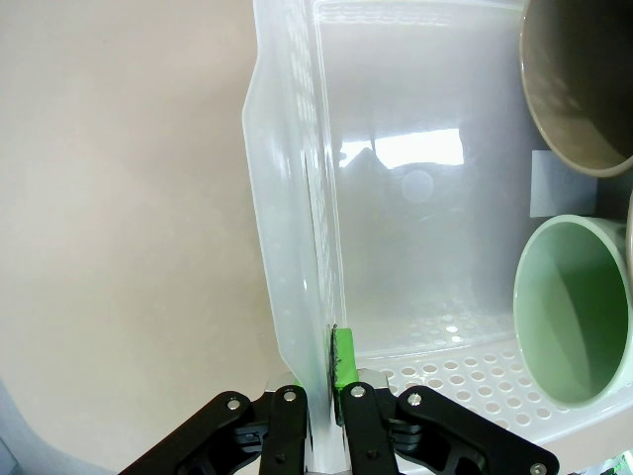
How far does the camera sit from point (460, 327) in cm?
21.5

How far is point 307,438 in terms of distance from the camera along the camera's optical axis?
0.09 metres

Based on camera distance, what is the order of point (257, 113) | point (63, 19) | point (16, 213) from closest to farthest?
point (257, 113) → point (63, 19) → point (16, 213)

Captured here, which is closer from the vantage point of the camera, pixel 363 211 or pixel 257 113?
pixel 257 113

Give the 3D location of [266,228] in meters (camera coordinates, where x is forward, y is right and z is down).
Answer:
(0.085, -0.012, -0.003)

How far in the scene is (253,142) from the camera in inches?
3.13

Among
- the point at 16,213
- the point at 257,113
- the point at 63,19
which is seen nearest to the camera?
the point at 257,113

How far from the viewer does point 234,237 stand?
19.5 centimetres

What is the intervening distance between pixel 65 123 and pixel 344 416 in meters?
0.23

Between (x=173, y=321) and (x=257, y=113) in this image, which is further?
(x=173, y=321)

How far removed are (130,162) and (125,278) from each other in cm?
7.7

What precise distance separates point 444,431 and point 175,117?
18.7cm

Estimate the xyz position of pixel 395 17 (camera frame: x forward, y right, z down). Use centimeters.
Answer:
(15.9, 4.1, -11.8)

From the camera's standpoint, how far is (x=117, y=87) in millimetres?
172

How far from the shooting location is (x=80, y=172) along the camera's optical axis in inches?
7.54

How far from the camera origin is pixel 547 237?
0.17 meters

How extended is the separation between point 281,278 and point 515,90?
6.68 inches

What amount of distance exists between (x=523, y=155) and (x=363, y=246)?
10.8 centimetres

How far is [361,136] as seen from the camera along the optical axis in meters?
0.18

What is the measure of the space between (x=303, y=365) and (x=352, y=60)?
0.15 metres

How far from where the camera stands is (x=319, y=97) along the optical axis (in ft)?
0.58

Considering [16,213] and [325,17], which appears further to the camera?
[16,213]

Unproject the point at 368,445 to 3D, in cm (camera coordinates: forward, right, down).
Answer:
(7.9, 1.3, 5.0)
